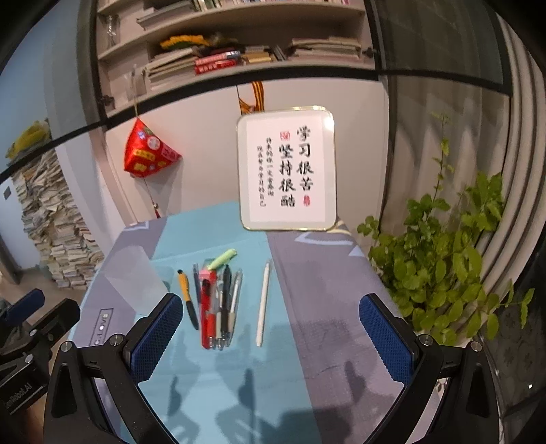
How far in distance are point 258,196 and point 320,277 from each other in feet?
0.656

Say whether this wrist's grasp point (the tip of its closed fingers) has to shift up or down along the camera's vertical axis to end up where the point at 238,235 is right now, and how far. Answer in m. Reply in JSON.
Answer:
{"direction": "up", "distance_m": 0.031}

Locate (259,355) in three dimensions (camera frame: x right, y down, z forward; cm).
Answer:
(-1.4, 14.8, 22.6)

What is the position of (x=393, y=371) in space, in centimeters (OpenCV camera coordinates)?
(5.1, 5.8, 6.3)

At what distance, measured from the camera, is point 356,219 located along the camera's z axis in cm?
88.8

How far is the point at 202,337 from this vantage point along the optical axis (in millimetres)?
242

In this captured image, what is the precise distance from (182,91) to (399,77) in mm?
790

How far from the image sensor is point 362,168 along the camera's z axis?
0.744 metres

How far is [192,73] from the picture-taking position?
0.527 m

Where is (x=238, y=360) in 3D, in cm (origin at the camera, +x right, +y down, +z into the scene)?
(-4.1, 15.6, 22.2)

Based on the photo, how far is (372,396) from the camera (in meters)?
0.158

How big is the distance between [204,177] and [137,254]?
1.575ft

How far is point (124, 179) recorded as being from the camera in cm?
65.0

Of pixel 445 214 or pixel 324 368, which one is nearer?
pixel 324 368

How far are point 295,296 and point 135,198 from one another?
0.747m

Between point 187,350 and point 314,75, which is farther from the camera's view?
point 314,75

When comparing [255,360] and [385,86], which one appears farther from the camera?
[385,86]

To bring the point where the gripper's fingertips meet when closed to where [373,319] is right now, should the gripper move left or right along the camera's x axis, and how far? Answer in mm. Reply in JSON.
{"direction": "right", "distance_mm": 50}

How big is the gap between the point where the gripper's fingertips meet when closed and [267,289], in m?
0.185

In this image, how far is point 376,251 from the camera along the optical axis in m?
0.593

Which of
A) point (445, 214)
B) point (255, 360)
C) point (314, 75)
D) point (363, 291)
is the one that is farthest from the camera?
point (314, 75)

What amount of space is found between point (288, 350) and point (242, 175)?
1.072ft

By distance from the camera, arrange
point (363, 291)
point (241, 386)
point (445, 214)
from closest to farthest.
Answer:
point (241, 386), point (363, 291), point (445, 214)

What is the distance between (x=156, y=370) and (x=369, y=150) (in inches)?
34.65

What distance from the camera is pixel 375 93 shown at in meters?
0.563

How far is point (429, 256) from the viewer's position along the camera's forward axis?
1.465 feet

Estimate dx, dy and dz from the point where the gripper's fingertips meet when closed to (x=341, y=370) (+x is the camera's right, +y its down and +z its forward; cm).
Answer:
(7.8, 12.0, 6.4)
